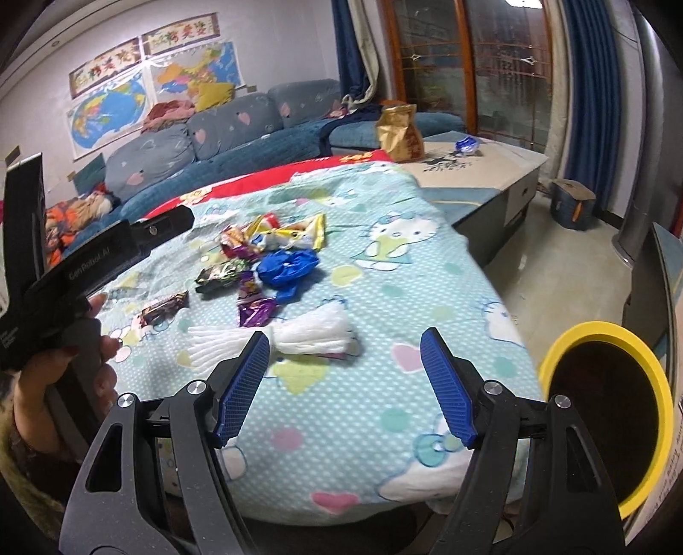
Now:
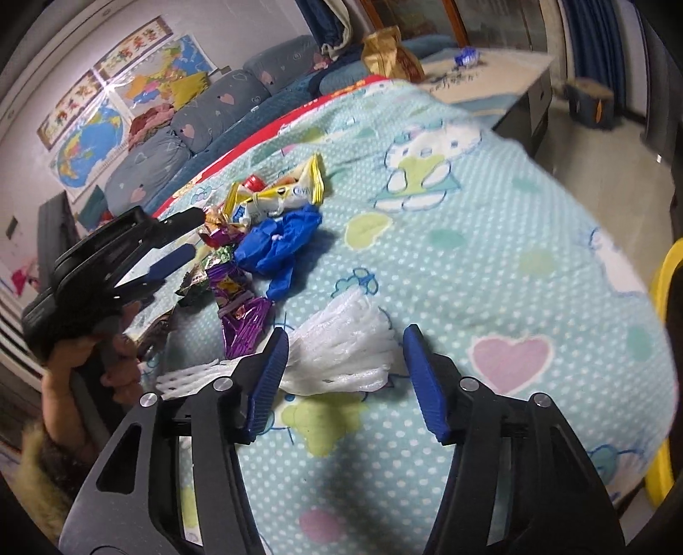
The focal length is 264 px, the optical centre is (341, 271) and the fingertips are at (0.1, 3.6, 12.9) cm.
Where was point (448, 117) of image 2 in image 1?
[420, 211]
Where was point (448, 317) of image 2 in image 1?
[383, 330]
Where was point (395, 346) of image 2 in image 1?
[351, 336]
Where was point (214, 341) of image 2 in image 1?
[224, 322]
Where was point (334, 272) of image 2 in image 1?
[321, 294]
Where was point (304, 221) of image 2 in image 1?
[308, 259]
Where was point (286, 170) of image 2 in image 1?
[296, 218]
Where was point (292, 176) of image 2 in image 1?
[302, 225]
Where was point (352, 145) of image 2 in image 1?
[349, 215]
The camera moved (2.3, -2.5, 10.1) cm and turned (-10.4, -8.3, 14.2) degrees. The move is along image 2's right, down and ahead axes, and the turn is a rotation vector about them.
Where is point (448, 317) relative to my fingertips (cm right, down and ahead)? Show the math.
Same point in image 1: (383, 330)
Lens distortion: small
With the camera's turn undone = (383, 330) rotated by (10.4, 8.3, -14.2) degrees = (430, 266)
Parallax in y = 266 - 317 = -51 px
Pixels from centre = 266 - 271 = -5 px
Depth = (focal length * move down - pixels from centre * move ahead) / parallax = (264 * (-2.5) - (-5) * 10.1) / (-51) = (-660 - (-50.5)) / (-51) = -609.5 / (-51) = 12.0 cm
Right of the camera: about 5.3 cm
Down from the camera: about 2.2 cm
From the fingertips = (right, down, depth) - fingertips = (5.3, 2.2, 12.0) - (0.1, 3.6, 12.9) = (5.2, -1.4, -0.9) cm
Is that point where the fingertips would close? no
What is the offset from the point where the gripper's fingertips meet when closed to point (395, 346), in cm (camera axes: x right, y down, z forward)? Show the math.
Same point in image 1: (351, 336)
Lens distortion: small
With the camera's turn undone = (351, 336) rotated by (10.4, 8.3, -14.2) degrees = (398, 279)
Parallax in y = 279 - 346 = -67 px
Pixels from centre = 279 - 271 = 8 px
Depth = (focal length * move down - pixels from centre * move ahead) / parallax = (264 * (-2.5) - 8 * 10.1) / (-67) = (-660 - 80.8) / (-67) = -740.8 / (-67) = 11.1 cm
Right of the camera: about 2.4 cm
Down from the camera: about 3.3 cm
From the fingertips = (right, down, depth) - fingertips = (2.4, 3.3, 11.1) - (0.1, 3.6, 12.9) = (2.3, -0.3, -1.8) cm
Is that point where the fingertips would close? maybe
